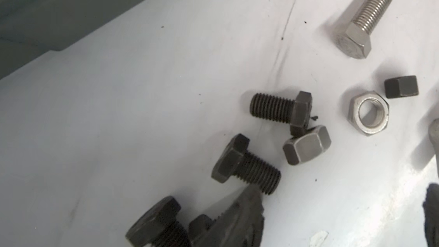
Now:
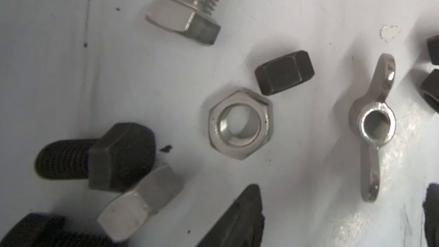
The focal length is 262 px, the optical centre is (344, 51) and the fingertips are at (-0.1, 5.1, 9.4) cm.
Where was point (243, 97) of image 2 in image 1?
[376, 96]
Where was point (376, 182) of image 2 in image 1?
out of view
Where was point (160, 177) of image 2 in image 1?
[324, 131]
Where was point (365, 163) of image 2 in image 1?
out of view
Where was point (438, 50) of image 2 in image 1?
out of view
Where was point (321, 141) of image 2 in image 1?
[409, 141]
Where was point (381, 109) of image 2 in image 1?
out of view
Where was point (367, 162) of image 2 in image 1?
out of view
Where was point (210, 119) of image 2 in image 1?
[353, 105]
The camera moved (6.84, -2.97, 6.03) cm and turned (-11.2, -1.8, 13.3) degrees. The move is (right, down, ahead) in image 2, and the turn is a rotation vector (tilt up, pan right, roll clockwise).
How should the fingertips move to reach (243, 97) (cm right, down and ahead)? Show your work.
Same point in image 1: (376, 96)
Lens distortion: small
Without the rotation = (376, 96) rotated by (11.2, 1.8, -13.3) degrees = (387, 35)
Parallax in x = 387 - 243 = 144 px
Pixels from centre = 387 - 344 = 43 px
Depth = (focal length * move right - pixels from centre * move ahead) / parallax = (262 * 6.84 - 43 * 6.03) / 144 = (1792.08 - 259.29) / 144 = 1532.79 / 144 = 10.6 cm
Right of the camera ≈ -4.1 cm
Down from the camera ≈ 1.7 cm
Offset = (right, down, depth) - fingertips = (-4.1, 1.7, 10.6) - (-0.1, 5.1, 9.4) = (-4.0, -3.4, 1.2) cm
Would the fingertips close on that exact spot? no
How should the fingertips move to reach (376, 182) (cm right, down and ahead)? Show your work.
Same point in image 1: out of view, so can't triangulate
Estimated depth ≈ 10.1 cm
Right of the camera ≈ 1.3 cm
Down from the camera ≈ 4.7 cm
Offset = (right, down, depth) - fingertips = (1.3, 4.7, 10.1) - (-0.1, 5.1, 9.4) = (1.4, -0.4, 0.7) cm
Would the fingertips close on that exact spot? maybe
